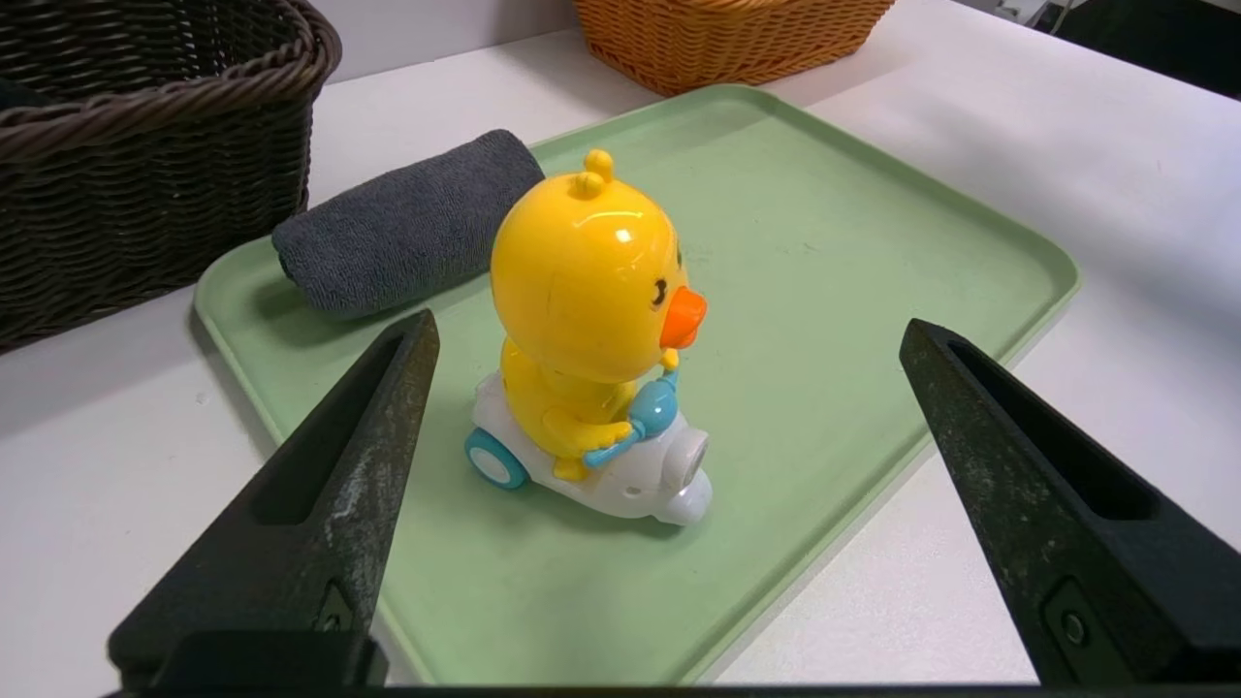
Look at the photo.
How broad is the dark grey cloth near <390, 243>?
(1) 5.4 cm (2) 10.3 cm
1

